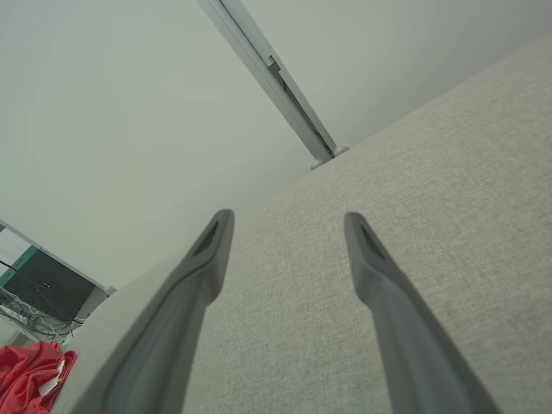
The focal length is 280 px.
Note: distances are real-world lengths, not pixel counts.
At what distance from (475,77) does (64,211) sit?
1.102 meters

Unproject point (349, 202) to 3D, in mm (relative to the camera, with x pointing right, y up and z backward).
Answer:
(76, 5, -288)

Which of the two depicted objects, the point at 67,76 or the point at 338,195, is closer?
the point at 338,195

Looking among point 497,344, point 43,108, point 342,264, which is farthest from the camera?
point 43,108

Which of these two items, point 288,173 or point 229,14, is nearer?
point 229,14

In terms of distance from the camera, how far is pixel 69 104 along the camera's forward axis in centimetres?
70.1

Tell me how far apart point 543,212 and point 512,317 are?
0.072m

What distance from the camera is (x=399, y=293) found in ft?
0.233

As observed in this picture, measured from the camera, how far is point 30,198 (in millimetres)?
898

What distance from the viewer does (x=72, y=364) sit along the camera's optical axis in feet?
1.546

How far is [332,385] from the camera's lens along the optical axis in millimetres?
173

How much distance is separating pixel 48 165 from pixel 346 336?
95.5 centimetres

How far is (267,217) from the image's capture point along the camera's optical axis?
392 mm

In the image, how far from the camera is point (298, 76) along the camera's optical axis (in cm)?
60.0

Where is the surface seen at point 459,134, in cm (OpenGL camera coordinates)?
(17.6, 6.9, -25.6)

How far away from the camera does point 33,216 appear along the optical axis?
0.946 m

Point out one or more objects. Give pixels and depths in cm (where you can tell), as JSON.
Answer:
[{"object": "garment", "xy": [6, 379], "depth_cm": 42.5}, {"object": "black box", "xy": [47, 284]}]

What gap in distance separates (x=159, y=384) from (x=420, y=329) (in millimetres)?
58
